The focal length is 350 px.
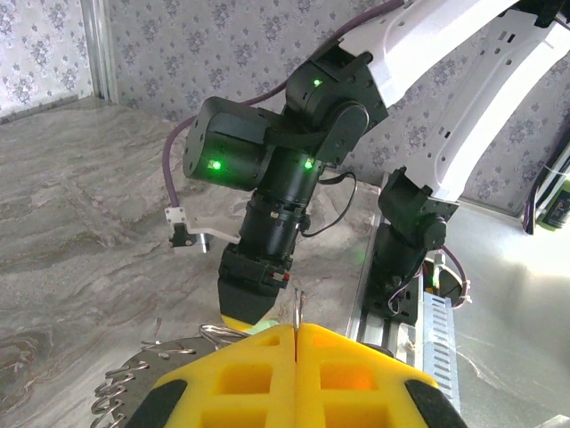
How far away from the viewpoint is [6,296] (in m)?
0.367

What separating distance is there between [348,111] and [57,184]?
0.484 metres

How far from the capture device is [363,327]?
0.422 meters

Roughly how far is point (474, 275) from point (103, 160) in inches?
25.49

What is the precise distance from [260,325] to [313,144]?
0.192 m

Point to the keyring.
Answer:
(125,390)

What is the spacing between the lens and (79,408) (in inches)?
11.65

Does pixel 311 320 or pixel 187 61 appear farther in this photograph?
pixel 187 61

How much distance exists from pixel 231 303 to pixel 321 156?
0.532ft

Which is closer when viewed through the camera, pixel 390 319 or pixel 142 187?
pixel 390 319

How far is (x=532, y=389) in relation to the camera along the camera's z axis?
1.287 ft

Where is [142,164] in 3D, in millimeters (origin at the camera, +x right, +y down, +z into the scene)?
(-262, -90, 623)

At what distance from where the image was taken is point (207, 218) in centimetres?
53.3

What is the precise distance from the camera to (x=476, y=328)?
45.2 cm

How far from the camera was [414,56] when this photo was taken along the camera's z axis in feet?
0.925

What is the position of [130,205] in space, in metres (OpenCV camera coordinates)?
(-0.239, -0.014, 0.524)

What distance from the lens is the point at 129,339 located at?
0.354 metres

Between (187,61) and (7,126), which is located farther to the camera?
(187,61)
